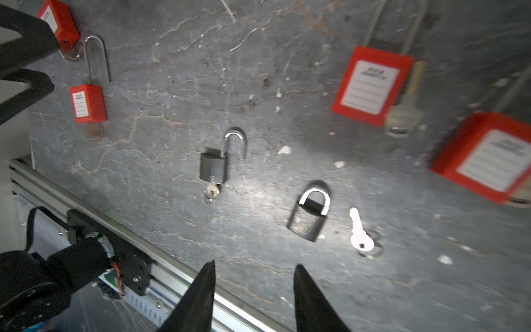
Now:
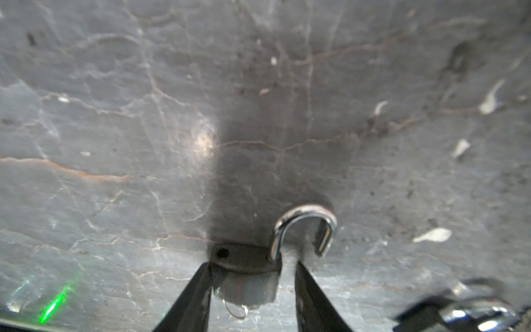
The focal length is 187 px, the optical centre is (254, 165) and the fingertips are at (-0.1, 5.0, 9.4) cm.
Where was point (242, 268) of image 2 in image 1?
[211, 156]
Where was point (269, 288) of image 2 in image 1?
[220, 168]
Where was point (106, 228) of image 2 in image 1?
[170, 147]
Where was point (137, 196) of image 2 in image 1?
[184, 131]
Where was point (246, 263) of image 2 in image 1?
[212, 155]
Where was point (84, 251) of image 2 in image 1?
[158, 161]
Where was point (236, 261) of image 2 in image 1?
[209, 154]
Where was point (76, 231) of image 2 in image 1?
[159, 149]
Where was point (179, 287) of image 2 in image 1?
[189, 187]
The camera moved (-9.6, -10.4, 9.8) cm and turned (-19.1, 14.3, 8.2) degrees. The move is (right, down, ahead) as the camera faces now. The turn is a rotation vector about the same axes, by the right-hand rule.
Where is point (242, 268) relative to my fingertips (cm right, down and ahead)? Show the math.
In image 1: (211, 156)
Lens distortion: small
With the camera's turn undone = (211, 156) rotated by (19.1, -14.3, -8.2) degrees = (146, 97)
Disparity in y = 97 - 268 = -171 px
Pixels from centre = 97 - 165 = -68 px
Depth = (focal length * move down - pixels from centre * move ahead) / disparity = (187 * (-10.4) - (-68) * 9.8) / (-171) = (-1944.8 - (-666.4)) / (-171) = -1278.4 / (-171) = 7.5 cm
Right of the camera ≈ -0.4 cm
Down from the camera ≈ 3.8 cm
From the fingertips = (right, down, depth) - fingertips = (-0.4, 3.8, 7.5) - (-0.1, 5.0, 9.4) = (-0.3, -1.2, -1.9) cm
If I closed now, would that point be between the fingertips? no
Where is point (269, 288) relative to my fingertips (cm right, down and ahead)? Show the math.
In image 1: (220, 168)
Lens distortion: small
With the camera's turn undone = (220, 168) rotated by (19.1, -14.3, -8.2) degrees = (161, 110)
Disparity in y = 110 - 288 = -178 px
Pixels from centre = 110 - 165 = -55 px
Depth = (focal length * move down - pixels from centre * move ahead) / disparity = (187 * (-10.4) - (-55) * 9.8) / (-178) = (-1944.8 - (-539)) / (-178) = -1405.8 / (-178) = 7.9 cm
Right of the camera ≈ 0.7 cm
Down from the camera ≈ 4.8 cm
From the fingertips = (right, down, depth) - fingertips = (0.7, 4.8, 7.9) - (-0.1, 5.0, 9.4) = (0.8, -0.2, -1.5) cm
If I closed now, would that point be between the fingertips? yes
